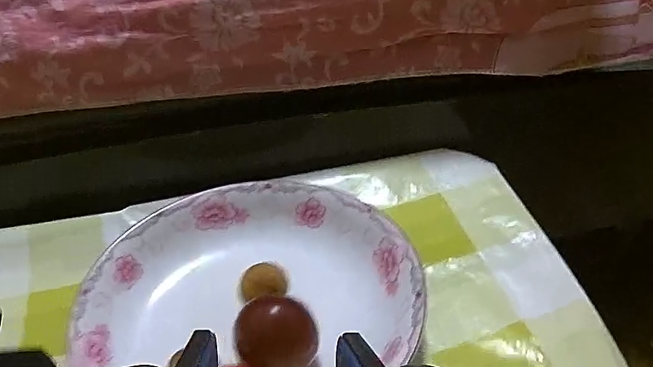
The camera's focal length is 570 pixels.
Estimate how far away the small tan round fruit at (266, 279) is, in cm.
30.3
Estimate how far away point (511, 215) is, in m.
0.34
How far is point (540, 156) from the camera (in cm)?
40.4
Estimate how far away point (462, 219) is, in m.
0.34
